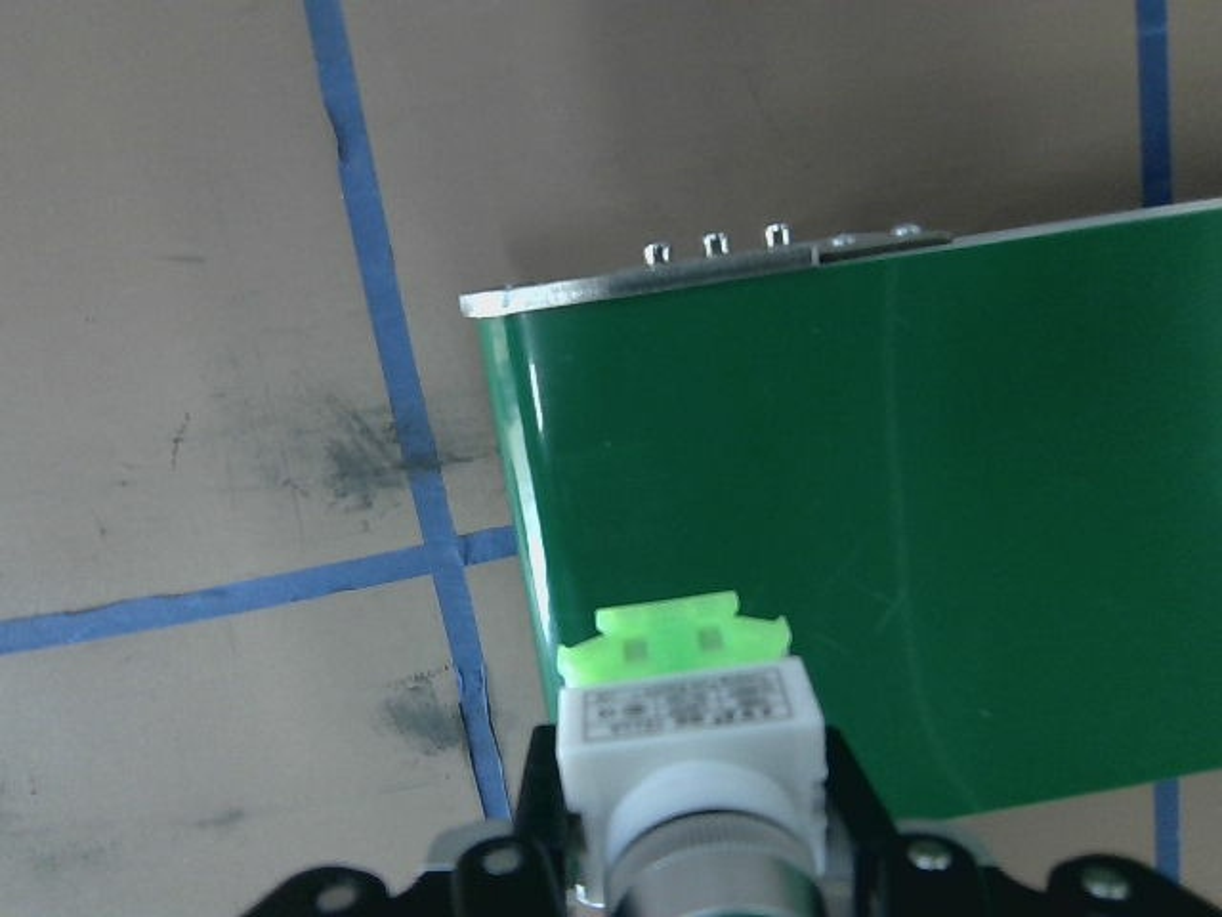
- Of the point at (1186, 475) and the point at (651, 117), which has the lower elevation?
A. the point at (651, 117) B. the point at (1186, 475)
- A. the point at (651, 117)
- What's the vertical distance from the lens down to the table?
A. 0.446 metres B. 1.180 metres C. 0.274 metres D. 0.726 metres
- C. 0.274 metres
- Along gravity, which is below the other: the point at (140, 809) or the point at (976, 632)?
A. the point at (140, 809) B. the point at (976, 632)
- A. the point at (140, 809)
